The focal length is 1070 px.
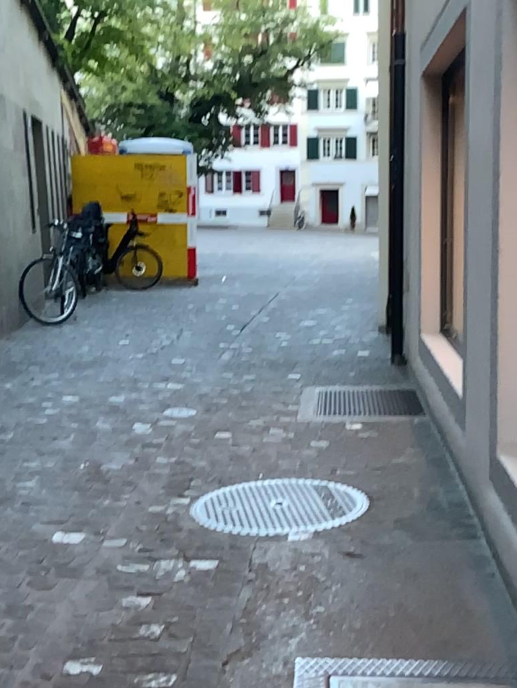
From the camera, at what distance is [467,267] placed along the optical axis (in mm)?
4301

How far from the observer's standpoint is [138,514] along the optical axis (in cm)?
430

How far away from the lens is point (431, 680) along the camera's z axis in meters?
2.78

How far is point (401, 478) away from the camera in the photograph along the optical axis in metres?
4.75

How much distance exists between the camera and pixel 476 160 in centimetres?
409

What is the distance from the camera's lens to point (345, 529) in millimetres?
4076

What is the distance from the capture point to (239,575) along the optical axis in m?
3.61

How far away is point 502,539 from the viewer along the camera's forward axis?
11.6 ft
